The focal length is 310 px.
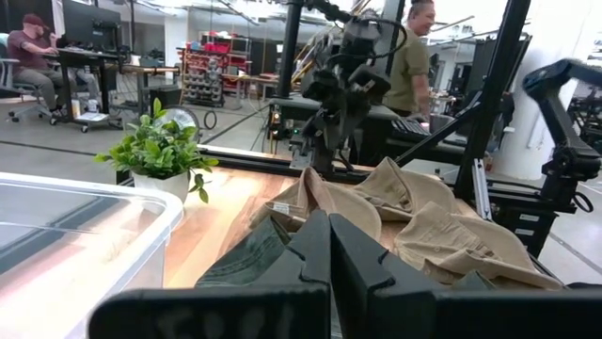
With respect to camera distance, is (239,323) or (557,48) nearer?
(239,323)

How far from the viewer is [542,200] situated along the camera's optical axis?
0.727 meters

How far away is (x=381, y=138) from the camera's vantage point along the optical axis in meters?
1.061

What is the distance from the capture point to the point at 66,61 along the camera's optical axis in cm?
324.1

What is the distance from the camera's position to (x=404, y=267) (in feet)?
0.220

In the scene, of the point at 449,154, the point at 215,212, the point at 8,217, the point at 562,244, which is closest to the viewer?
the point at 8,217

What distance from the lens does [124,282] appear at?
16.4 cm

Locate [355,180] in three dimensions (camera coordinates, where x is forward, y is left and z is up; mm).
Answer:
(753, -127, -20)

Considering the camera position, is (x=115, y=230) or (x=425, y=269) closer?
(x=115, y=230)

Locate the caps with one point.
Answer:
(354, 209)

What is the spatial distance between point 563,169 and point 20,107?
191.68 inches

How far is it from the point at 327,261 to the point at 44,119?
4.667 meters

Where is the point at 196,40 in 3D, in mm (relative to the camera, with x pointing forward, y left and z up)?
(4133, 1467, 1789)

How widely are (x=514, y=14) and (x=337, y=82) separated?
1.332 feet

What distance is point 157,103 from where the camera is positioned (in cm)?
49.6

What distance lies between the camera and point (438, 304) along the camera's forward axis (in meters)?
0.038

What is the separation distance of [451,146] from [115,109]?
3.897 meters

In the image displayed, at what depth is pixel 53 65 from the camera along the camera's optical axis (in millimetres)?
3340
